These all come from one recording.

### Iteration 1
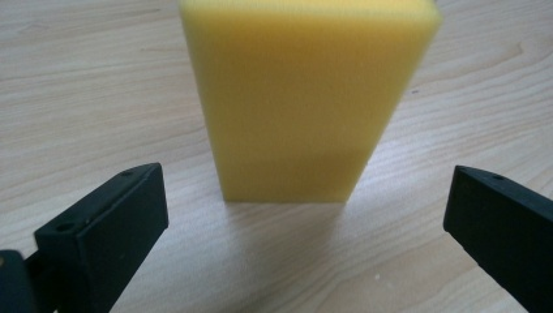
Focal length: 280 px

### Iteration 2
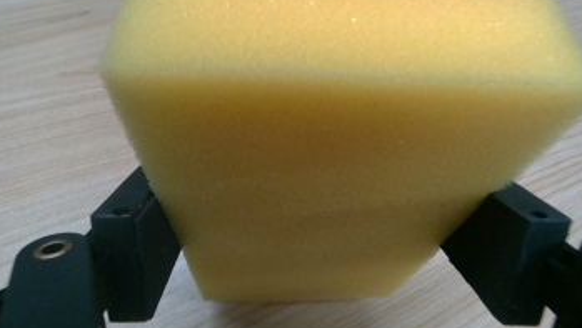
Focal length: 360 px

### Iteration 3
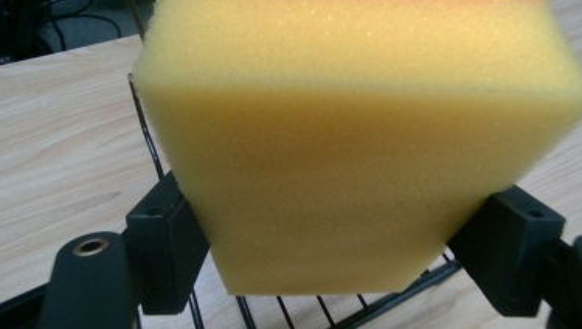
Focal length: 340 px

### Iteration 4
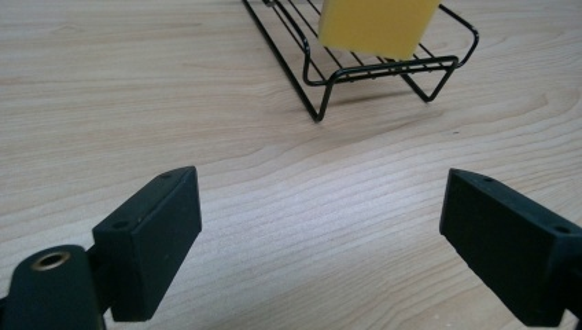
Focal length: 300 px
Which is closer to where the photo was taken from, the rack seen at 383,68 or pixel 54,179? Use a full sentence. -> Of the rack seen at 383,68 and pixel 54,179, the lower depth value goes to pixel 54,179.
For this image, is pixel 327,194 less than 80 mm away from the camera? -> no
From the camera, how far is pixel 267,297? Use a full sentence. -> The camera depth at pixel 267,297 is 140 mm.
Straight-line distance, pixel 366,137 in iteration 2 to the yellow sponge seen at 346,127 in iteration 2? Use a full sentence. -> distance from pixel 366,137 in iteration 2 to the yellow sponge seen at 346,127 in iteration 2 is roughly 4 mm
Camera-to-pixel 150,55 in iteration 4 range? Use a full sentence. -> Along the camera's viewing axis, pixel 150,55 in iteration 4 is 231 mm out.
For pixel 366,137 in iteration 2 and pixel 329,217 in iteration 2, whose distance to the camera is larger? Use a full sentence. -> Of pixel 366,137 in iteration 2 and pixel 329,217 in iteration 2, the more remote from the camera is pixel 329,217 in iteration 2.
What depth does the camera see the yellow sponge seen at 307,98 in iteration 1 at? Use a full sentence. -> Looking through the camera, the yellow sponge seen at 307,98 in iteration 1 is about 95 mm away.
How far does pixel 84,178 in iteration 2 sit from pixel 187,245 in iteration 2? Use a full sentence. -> A straight line from pixel 187,245 in iteration 2 to pixel 84,178 in iteration 2 would be 113 mm long.
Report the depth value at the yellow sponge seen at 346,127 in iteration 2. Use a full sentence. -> The yellow sponge seen at 346,127 in iteration 2 sits 49 mm from the camera.
